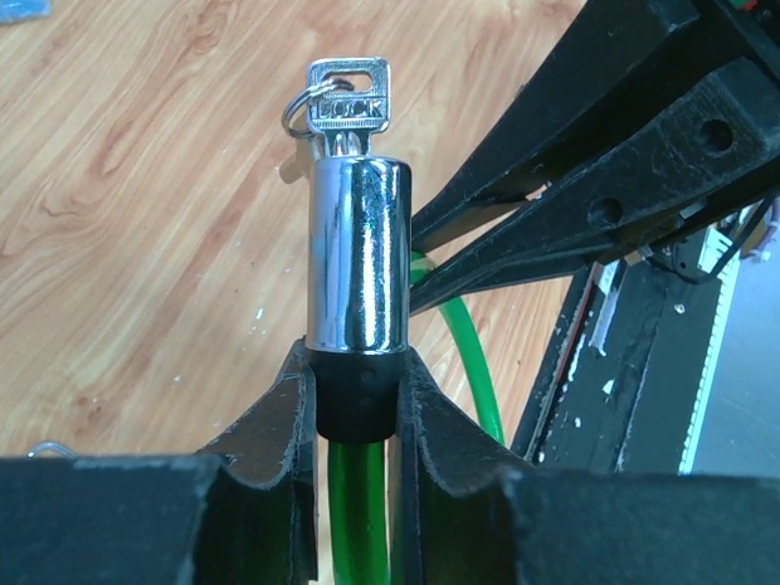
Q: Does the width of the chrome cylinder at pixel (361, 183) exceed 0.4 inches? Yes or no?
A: yes
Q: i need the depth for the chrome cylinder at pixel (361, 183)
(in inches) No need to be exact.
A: approximately 4 inches
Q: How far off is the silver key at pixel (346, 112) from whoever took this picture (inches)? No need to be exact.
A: approximately 5 inches
